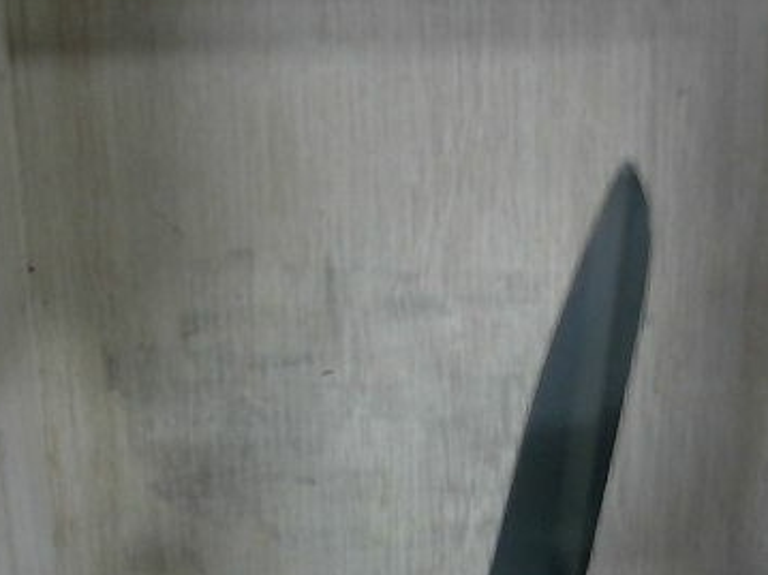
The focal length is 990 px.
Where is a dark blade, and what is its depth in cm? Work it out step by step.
Position in the image: (540, 561)
Edge pixels: (518, 463), (603, 484)
Size in the image = √((603 - 518)² + (484 - 463)²) = 88 px
Physical size ≈ 1.2 cm
Depth = focal length × physical size / size in the image = 990 × 1.2 / 88 = 13.5 cm
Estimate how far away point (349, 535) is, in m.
0.231
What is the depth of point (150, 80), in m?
0.212
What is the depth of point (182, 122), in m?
0.214
